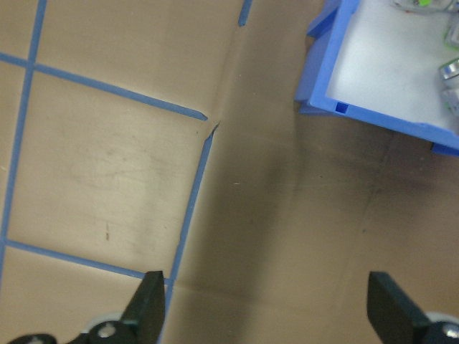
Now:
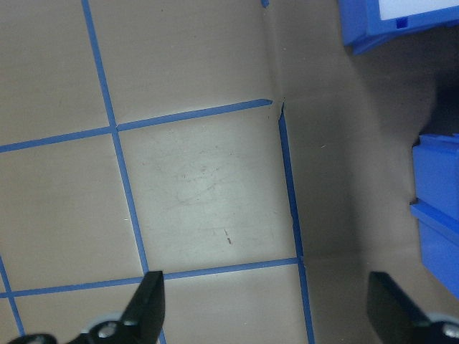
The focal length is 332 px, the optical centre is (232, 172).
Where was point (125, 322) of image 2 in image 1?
on the gripper
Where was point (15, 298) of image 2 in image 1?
out of view
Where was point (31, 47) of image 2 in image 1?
out of view
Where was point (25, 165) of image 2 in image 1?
out of view
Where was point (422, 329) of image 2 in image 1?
on the gripper
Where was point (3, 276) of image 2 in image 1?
out of view
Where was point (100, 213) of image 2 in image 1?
out of view
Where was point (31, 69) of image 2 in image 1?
out of view
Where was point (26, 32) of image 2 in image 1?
out of view
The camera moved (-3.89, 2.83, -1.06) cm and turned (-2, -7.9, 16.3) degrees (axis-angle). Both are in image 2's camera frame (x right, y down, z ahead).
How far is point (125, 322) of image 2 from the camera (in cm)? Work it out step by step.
Match in image 1: it moves with the camera, so can't triangulate
Depth ≈ 10.7 cm
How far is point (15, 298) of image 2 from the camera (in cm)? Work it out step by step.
Match in image 1: out of view, so can't triangulate
Depth ≈ 54.9 cm
